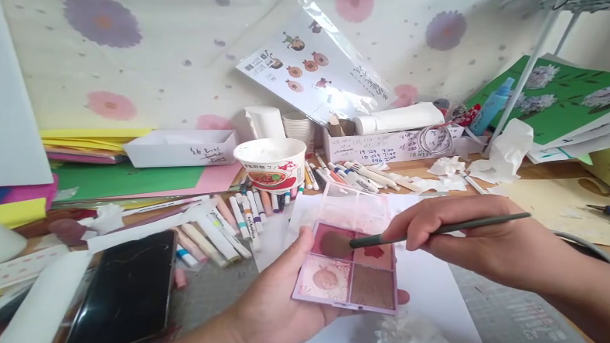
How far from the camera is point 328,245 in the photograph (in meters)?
0.23

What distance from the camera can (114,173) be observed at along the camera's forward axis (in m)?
0.55

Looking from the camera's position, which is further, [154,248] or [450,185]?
[450,185]

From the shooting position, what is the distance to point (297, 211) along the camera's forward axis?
0.39m

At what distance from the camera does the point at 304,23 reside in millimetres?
472

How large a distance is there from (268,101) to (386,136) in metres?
0.28

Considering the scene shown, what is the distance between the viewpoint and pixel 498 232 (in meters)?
0.12

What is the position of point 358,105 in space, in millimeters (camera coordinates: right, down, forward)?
(131, -215, 572)

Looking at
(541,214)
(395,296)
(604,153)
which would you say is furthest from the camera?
(604,153)

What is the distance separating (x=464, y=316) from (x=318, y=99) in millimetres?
546

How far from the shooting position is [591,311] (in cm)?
9.9

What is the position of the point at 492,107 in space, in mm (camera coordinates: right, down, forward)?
(408, -190, 452)

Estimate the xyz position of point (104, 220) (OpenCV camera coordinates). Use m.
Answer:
(-0.283, 0.095, 0.432)

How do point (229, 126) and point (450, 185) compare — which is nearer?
point (450, 185)

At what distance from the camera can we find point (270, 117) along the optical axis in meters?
0.53

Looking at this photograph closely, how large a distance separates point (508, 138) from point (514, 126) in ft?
0.10

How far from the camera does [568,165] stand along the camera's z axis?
0.45 m

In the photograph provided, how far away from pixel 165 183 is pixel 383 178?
0.40m

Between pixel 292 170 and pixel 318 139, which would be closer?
pixel 292 170

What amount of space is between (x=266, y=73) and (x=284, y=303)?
51.2 centimetres

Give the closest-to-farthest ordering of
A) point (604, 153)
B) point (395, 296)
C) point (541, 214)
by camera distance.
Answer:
point (395, 296), point (541, 214), point (604, 153)

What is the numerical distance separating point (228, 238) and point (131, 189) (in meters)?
0.25

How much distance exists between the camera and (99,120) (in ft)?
2.00
